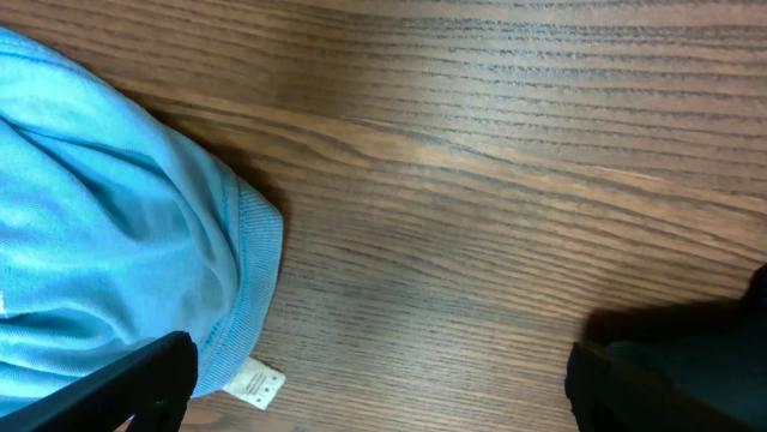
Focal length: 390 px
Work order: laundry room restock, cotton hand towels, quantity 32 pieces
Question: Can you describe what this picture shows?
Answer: A wooden surface seen from above, with bright blue fabric on the left, a dark object at the lower right, and black gripper fingers at the bottom edge.

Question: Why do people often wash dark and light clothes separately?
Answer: They do it so that dye from the dark clothes doesn't stain the light ones.

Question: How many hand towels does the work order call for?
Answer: The work order calls for 32 hand towels.

Question: How deep is the blue garment @ (108, 216) relative to the fingertips, in the gripper's pointing direction?
Answer: About 7.0 cm.

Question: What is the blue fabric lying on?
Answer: The blue fabric is lying on a brown wooden surface.

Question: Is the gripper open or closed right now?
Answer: It is open.

